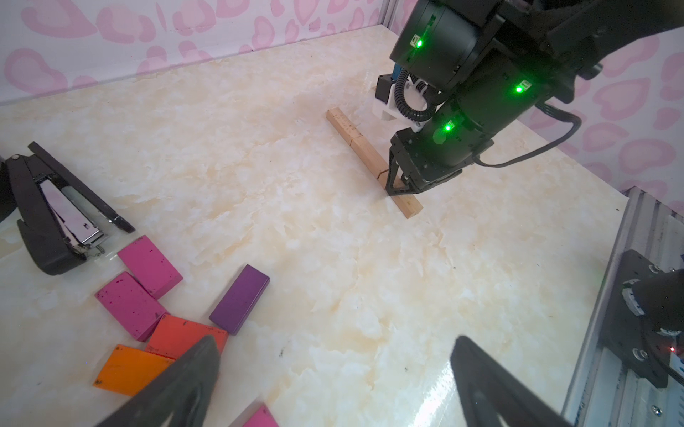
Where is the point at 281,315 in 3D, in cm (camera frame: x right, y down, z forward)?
(-5.6, 10.4, 25.5)

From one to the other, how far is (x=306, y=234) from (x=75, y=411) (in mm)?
242

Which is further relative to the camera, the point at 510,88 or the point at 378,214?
the point at 378,214

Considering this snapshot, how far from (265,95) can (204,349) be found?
433 millimetres

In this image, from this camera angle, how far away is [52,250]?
22.2 centimetres

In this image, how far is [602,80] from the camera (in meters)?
0.48

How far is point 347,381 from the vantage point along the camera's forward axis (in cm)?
23.5

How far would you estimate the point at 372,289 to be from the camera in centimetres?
28.8

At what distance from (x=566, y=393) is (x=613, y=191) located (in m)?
0.44

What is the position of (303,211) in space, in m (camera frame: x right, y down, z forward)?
(-0.042, -0.001, 0.325)

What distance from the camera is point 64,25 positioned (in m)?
0.34

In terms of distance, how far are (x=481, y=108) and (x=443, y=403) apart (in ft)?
0.88

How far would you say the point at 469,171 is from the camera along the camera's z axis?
434 millimetres

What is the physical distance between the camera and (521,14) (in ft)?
0.52

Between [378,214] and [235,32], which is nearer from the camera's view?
[378,214]

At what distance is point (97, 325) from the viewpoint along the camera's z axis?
0.728 ft

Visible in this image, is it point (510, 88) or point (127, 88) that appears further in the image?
point (127, 88)

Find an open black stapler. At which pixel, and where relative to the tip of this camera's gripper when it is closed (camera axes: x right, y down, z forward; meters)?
(55, 217), offset (-0.281, -0.045, 0.145)
